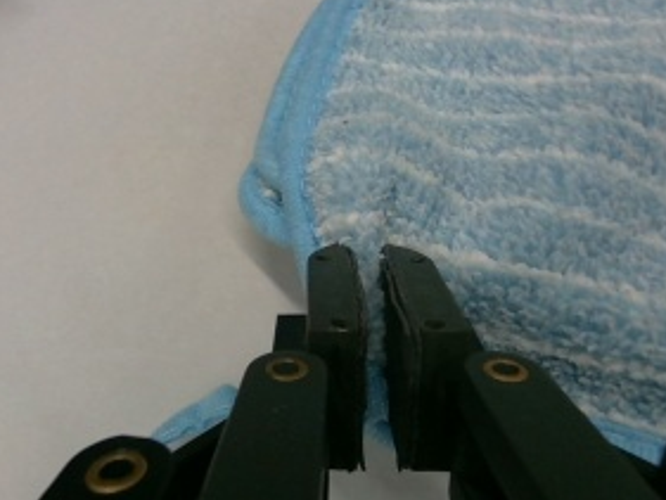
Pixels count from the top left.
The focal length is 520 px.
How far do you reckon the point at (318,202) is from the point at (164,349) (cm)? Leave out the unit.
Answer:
5.8
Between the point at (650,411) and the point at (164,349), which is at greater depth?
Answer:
point at (164,349)
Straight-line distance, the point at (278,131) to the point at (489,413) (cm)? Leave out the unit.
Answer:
12.0
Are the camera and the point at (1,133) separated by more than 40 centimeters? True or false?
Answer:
false
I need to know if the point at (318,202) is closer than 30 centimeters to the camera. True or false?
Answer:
true
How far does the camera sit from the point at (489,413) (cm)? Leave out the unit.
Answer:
6.2
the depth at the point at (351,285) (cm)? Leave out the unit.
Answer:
8.9
